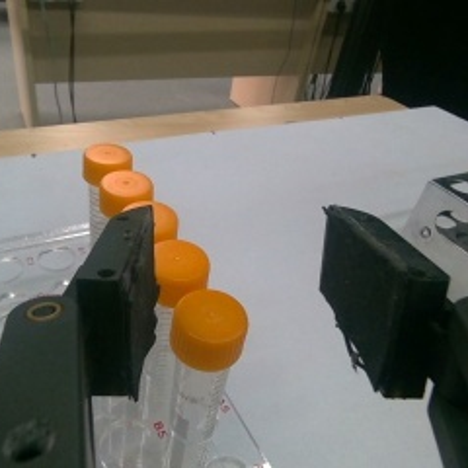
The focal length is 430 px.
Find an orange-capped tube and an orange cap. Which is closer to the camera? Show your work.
Orange-capped tube: pixel (125, 186), depth ≈ 16.0 cm
Orange cap: pixel (209, 324), depth ≈ 11.2 cm
Compare the depths: 11.2 < 16.0
Closer to the camera: orange cap
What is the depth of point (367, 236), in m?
0.086
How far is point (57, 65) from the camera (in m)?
1.448
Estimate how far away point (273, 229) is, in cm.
35.7
